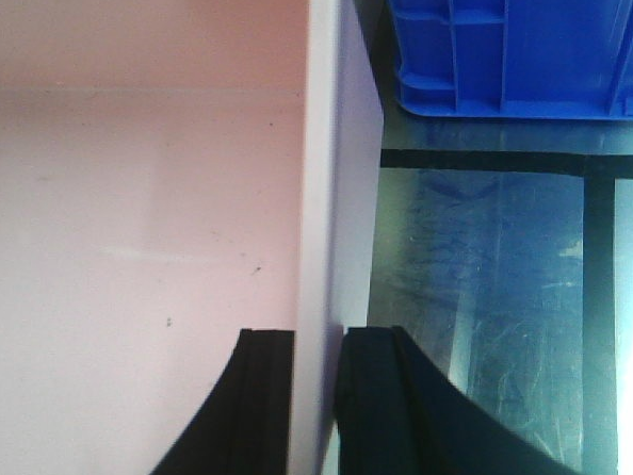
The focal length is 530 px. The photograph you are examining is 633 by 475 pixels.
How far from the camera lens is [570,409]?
282 mm

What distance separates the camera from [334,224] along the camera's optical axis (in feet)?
0.334

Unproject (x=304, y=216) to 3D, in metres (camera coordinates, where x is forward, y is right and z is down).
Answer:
(0.094, -0.002, -0.004)

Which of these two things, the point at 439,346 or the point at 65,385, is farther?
the point at 439,346

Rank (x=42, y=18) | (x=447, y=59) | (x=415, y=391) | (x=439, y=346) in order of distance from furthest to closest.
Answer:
(x=447, y=59) → (x=439, y=346) → (x=42, y=18) → (x=415, y=391)

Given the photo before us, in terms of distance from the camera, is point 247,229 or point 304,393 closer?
point 304,393

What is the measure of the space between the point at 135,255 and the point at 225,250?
0.117 feet

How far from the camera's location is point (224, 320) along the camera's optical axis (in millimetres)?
190

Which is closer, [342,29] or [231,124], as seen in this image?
[342,29]

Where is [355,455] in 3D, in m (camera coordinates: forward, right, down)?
(0.077, 0.006, 0.032)

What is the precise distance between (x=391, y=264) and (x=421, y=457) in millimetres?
269

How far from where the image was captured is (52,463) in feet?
0.656

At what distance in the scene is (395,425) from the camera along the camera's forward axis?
8.3 cm

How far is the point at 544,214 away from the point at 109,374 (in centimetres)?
26.9

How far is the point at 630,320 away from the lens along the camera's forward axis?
295 millimetres

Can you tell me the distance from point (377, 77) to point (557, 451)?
11.34 inches

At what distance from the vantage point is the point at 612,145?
347 mm

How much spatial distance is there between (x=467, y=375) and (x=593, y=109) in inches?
7.78

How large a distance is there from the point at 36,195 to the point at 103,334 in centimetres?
6.3

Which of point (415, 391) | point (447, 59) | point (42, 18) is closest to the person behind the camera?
point (415, 391)

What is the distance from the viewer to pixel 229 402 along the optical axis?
0.085 meters

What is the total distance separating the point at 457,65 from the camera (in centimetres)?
34.5

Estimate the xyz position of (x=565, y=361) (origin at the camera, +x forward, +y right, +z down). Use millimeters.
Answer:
(293, 137, 68)
